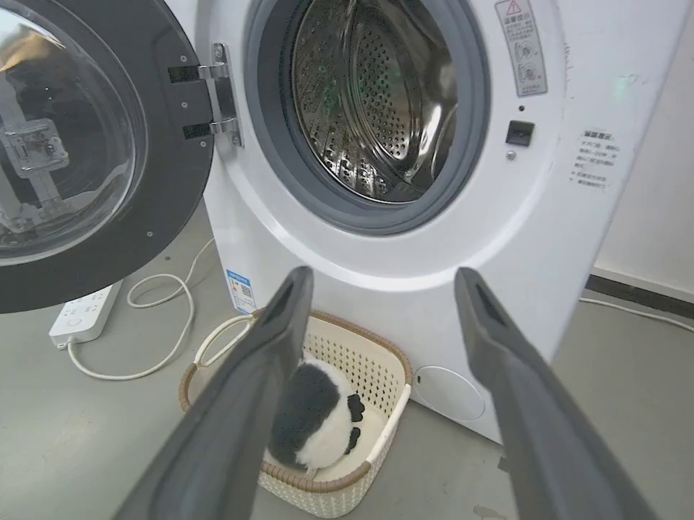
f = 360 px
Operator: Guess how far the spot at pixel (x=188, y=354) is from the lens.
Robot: About 29.5 inches
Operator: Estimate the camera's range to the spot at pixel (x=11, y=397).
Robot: About 26.8 inches
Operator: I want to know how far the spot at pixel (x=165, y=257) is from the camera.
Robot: About 42.3 inches
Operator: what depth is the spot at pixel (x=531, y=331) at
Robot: About 15.6 inches
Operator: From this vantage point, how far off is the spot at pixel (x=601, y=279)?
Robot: About 32.7 inches
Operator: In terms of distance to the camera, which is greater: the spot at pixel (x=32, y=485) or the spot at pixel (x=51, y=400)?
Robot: The spot at pixel (x=51, y=400)
